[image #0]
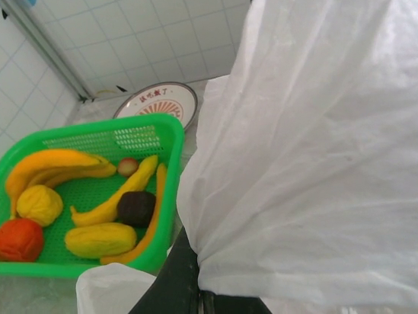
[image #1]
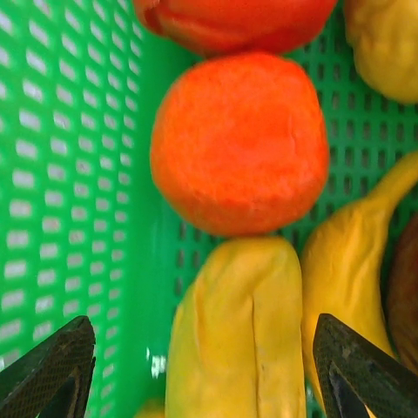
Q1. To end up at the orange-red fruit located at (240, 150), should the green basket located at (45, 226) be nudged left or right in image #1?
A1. Right.

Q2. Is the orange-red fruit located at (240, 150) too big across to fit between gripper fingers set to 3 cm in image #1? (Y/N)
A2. Y.

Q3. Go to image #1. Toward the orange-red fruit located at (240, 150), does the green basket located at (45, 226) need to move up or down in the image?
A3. Up.

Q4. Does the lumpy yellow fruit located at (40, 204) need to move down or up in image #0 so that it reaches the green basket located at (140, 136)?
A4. Up.

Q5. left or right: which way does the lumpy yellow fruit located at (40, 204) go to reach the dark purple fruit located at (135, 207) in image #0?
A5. Right.

